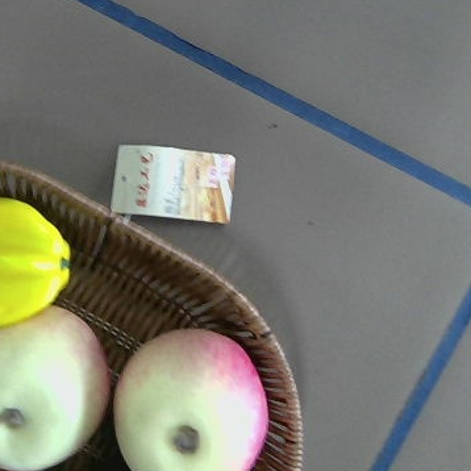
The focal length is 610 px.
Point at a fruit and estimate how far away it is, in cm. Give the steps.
Pixel: (190, 408)
Opposite edges: (115, 403), (266, 403)
Apparent span = 266 - 115 = 151 px
Actual span: about 7.7 cm
Distance from the camera = focal length * actual span / apparent span = 610 * 7.7 / 151 = 31.1 cm
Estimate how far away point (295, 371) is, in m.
0.371
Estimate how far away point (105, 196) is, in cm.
37.5
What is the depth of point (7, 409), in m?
0.298
